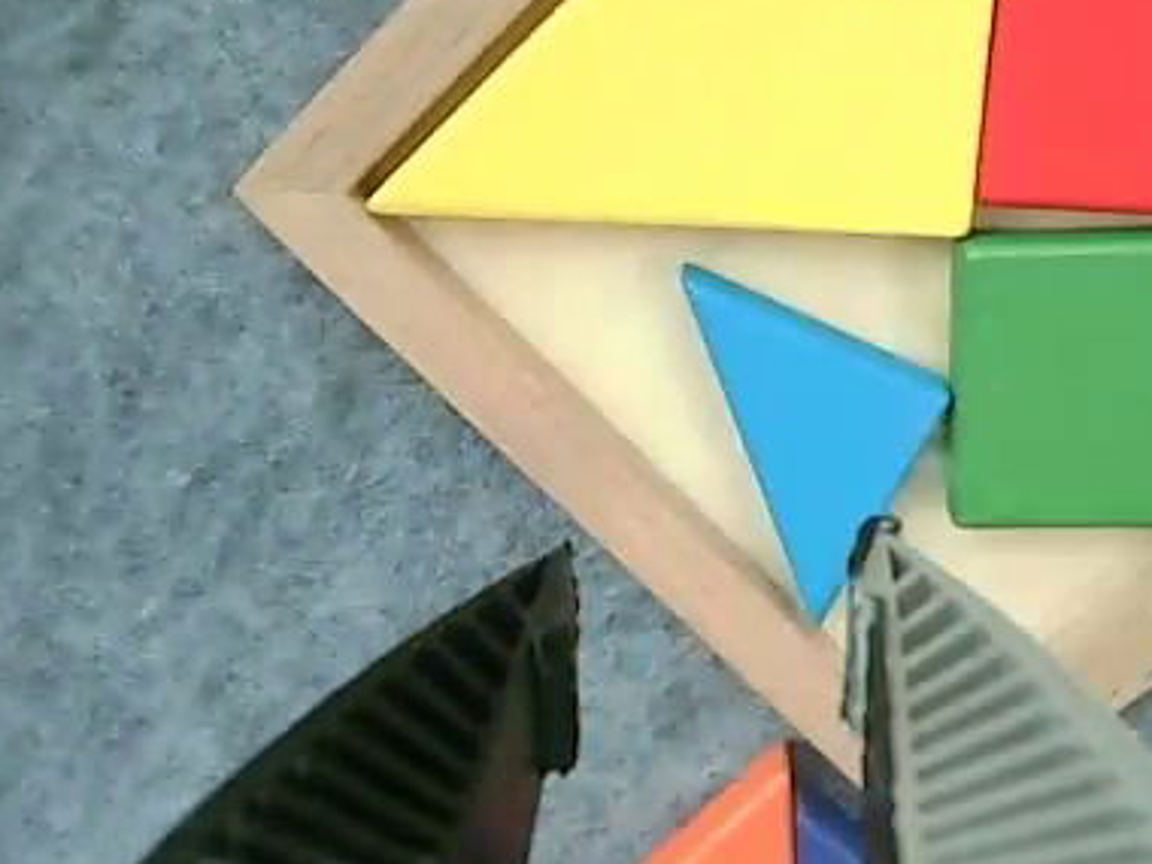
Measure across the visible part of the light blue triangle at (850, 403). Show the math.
Actual size ~ 2.3 cm
Edges: (745, 445), (931, 373)
Apparent size = sqrt((931 - 745)**2 + (445 - 373)**2) = 199 px
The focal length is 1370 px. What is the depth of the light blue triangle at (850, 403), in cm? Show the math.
Distance from the camera = focal length * actual size / apparent size = 1370 * 2.3 / 199 = 15.8 cm
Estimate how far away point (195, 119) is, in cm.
16.4
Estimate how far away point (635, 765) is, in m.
0.19
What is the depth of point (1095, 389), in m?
0.16
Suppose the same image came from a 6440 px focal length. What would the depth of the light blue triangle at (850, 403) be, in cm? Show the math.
Distance from the camera = focal length * actual size / apparent size = 6440 * 2.3 / 199 = 74.4 cm
